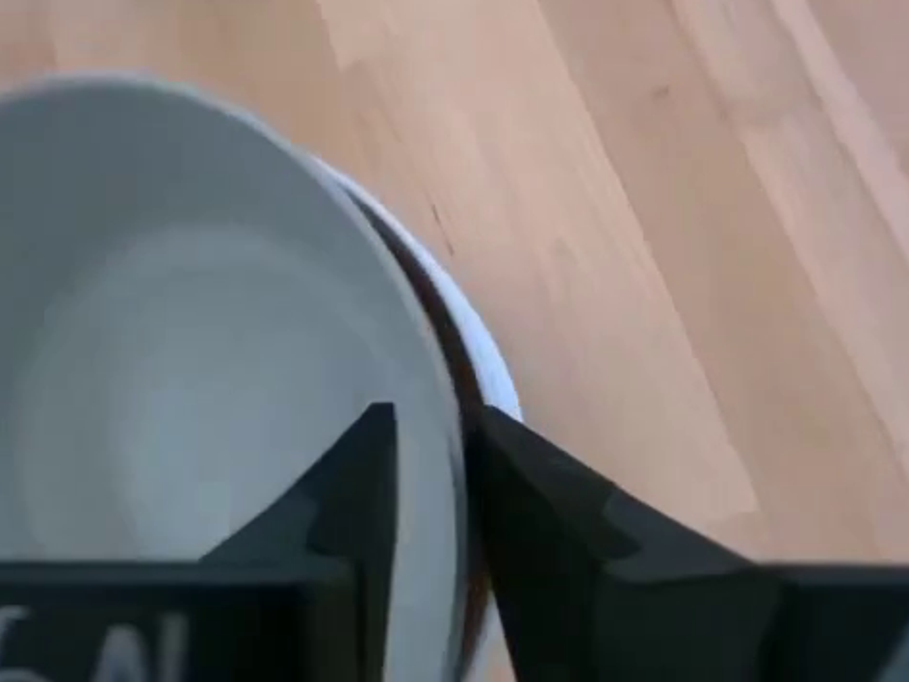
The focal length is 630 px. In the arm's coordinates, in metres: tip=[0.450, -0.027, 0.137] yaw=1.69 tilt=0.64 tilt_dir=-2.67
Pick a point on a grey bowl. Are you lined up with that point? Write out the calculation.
Grey bowl: at (114, 374)
Where the gripper would land if lowered vertically: (502, 467)
Gap right in the picture: about -0.095 m
Gap up in the picture: about 0.021 m
Picture right, in the arm's axes = (cos(yaw), sin(yaw)) = (cos(1.69), sin(1.69)) = (-0.119, 0.993)
Picture up, in the arm's axes = (-sin(yaw), cos(yaw)) = (-0.993, -0.119)
Move = gap right * picture right + gap up * picture up = -0.095 * (-0.119, 0.993) + 0.021 * (-0.993, -0.119) = (-0.010, -0.097) m
Goal = tip + move = (0.450, -0.027) + (-0.010, -0.097) = (0.440, -0.124) m
Length of the move = sqrt((-0.010)^2 + (-0.097)^2) = 0.098 m
Lined up (within 0.02 m)? 0.098 >= 0.02, so no
